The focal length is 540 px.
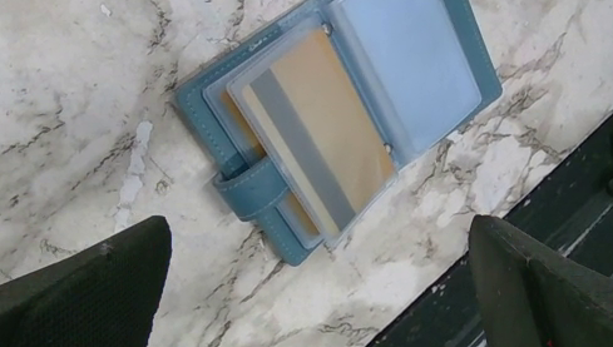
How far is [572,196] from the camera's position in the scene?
383 millimetres

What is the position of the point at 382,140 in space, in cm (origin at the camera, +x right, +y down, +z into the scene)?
(4.0, -1.7, 27.7)

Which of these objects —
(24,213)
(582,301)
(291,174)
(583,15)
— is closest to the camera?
(582,301)

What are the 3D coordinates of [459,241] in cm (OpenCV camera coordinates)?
(9.6, 4.2, 33.4)

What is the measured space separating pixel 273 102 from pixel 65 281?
14.7 cm

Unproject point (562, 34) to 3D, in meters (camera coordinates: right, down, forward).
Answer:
(0.170, -0.093, 0.346)

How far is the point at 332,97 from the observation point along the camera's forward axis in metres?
0.253

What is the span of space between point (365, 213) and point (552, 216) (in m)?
0.179

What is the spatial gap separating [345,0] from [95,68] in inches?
4.41

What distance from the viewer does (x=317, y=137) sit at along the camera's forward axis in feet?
0.819

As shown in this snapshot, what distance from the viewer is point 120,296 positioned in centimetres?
11.8

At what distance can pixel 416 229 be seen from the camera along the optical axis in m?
0.315

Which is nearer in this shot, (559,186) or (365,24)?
(365,24)

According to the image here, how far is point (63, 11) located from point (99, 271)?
13.6cm

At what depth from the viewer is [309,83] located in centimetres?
24.5

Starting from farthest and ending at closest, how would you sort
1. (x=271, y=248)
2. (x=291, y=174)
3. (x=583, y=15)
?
(x=583, y=15) → (x=271, y=248) → (x=291, y=174)

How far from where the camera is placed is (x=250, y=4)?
0.240 metres

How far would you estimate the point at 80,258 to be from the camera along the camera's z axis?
111 millimetres

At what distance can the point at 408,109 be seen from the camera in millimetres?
278

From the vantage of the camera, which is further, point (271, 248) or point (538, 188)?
point (538, 188)

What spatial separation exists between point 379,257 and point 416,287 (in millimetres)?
38

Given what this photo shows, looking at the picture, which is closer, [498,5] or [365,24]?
[365,24]

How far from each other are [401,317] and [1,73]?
0.787ft
